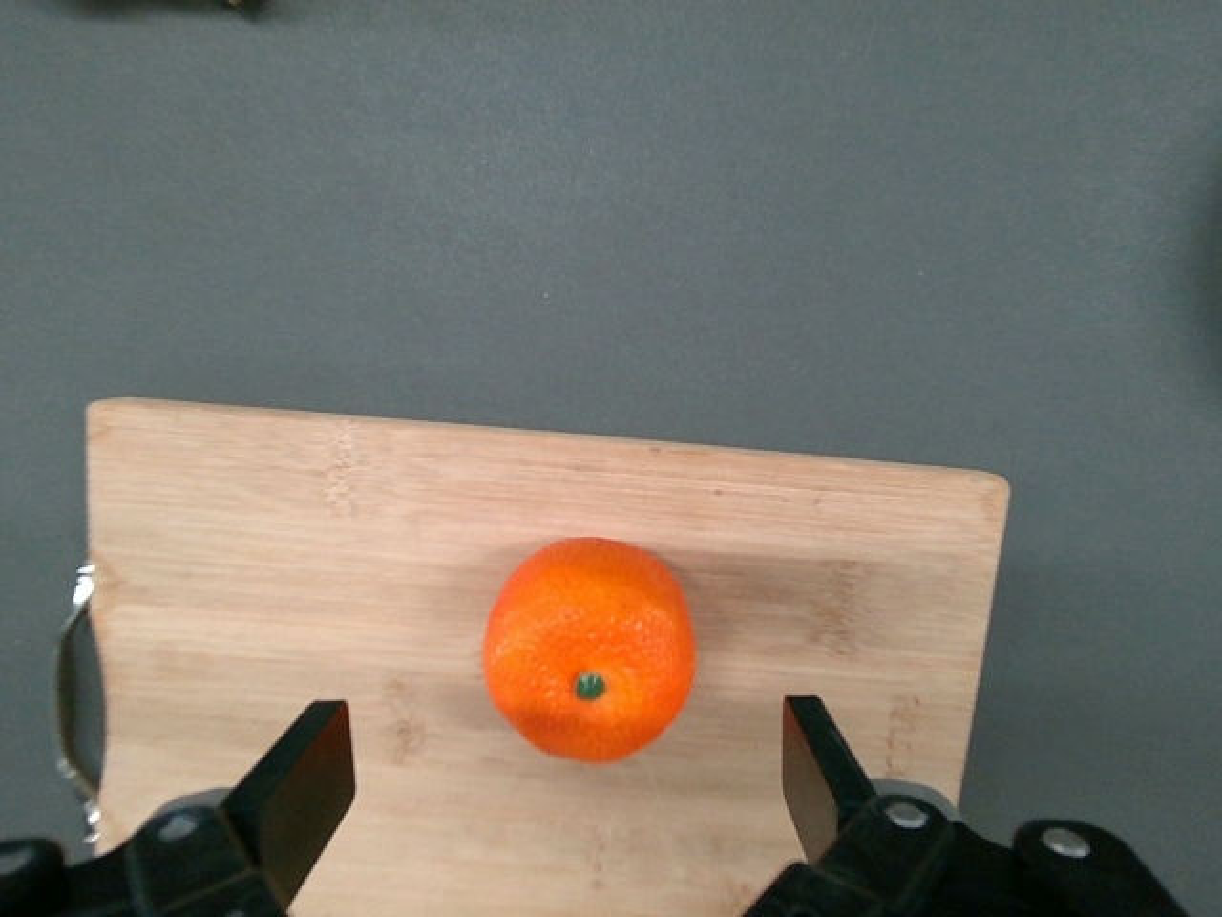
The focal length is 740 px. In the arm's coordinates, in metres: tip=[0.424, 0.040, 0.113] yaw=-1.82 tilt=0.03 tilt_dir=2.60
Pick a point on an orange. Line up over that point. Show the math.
Orange: pixel (587, 639)
Going straight down, the gripper lands at: (583, 658)
Offset right in the image: about 0.000 m
Offset up in the image: about 0.006 m
Image right, in the arm's axes = (cos(yaw), sin(yaw)) = (cos(-1.82), sin(-1.82)) = (-0.247, -0.969)
Image up, in the arm's axes = (-sin(yaw), cos(yaw)) = (0.969, -0.247)
Move = offset right * image right + offset up * image up = 0.000 * (-0.247, -0.969) + 0.006 * (0.969, -0.247) = (0.006, -0.001) m
Target = tip + move = (0.424, 0.040) + (0.006, -0.001) = (0.430, 0.039) m
Length of the move = sqrt(0.006^2 + (-0.001)^2) = 0.006 m
Already lined up (within 0.02 m)? 0.006 < 0.02, so yes
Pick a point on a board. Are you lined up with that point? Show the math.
Board: pixel (291, 558)
Going straight down, the gripper lands at: (583, 658)
Offset right in the image: about -0.110 m
Offset up in the image: about 0.017 m
Image right, in the arm's axes = (cos(yaw), sin(yaw)) = (cos(-1.82), sin(-1.82)) = (-0.247, -0.969)
Image up, in the arm's axes = (-sin(yaw), cos(yaw)) = (0.969, -0.247)
Move = offset right * image right + offset up * image up = -0.110 * (-0.247, -0.969) + 0.017 * (0.969, -0.247) = (0.044, 0.102) m
Target = tip + move = (0.424, 0.040) + (0.044, 0.102) = (0.468, 0.142) m
Length of the move = sqrt(0.044^2 + 0.102^2) = 0.111 m
Lined up (within 0.02 m)? 0.111 >= 0.02, so no
